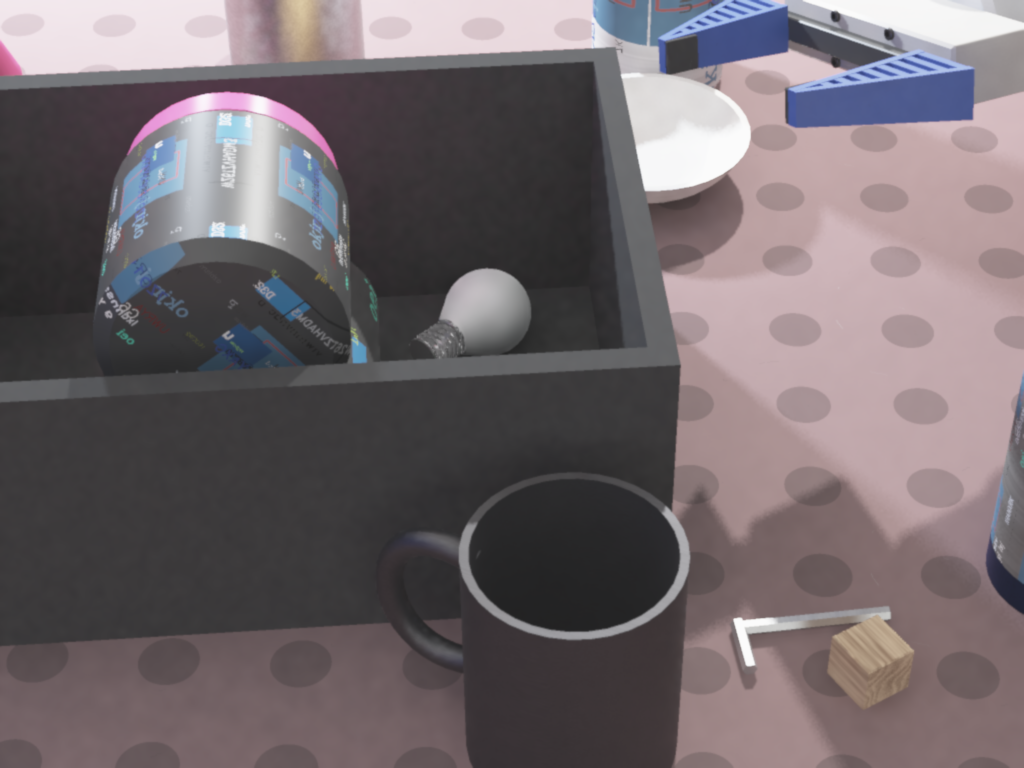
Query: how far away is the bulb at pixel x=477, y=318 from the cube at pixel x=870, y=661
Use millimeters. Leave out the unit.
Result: 227
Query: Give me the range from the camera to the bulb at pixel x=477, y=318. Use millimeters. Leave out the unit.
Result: 856
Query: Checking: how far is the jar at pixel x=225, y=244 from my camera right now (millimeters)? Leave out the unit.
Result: 691
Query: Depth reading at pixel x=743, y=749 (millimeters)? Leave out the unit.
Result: 726
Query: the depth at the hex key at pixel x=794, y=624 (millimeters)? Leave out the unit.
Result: 764
